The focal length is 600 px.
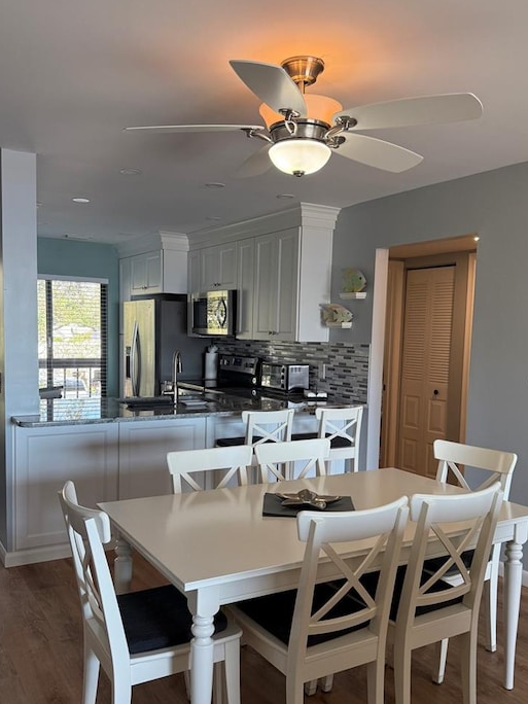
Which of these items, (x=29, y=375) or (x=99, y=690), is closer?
(x=99, y=690)

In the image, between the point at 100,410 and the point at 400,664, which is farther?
the point at 100,410

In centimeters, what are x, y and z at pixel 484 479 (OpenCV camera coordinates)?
(140, 81, 377)

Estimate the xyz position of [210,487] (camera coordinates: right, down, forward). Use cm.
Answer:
(-38, 97, 422)

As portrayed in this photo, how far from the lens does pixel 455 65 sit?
2.34 meters

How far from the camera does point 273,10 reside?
1.94 metres

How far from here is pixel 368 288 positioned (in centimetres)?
473

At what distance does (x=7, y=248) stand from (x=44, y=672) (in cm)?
233

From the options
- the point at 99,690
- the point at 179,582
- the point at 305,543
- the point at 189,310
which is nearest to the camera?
the point at 179,582

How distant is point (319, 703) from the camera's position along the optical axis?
7.58 feet

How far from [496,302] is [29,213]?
289 cm

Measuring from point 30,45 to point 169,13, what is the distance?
60 cm

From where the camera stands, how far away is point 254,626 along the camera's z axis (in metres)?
1.96

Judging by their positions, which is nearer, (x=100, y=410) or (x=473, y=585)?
(x=473, y=585)

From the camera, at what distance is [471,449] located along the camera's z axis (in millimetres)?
2914

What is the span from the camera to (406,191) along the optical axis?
436 cm

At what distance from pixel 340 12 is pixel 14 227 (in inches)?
93.3

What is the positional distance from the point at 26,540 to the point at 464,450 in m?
2.61

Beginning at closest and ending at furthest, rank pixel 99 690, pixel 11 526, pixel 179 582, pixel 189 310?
1. pixel 179 582
2. pixel 99 690
3. pixel 11 526
4. pixel 189 310

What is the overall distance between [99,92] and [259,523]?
1.93 m

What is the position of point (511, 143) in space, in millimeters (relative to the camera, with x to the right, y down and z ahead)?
(1293, -1088, 3213)

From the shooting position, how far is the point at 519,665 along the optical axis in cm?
263

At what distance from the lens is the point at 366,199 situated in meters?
4.64
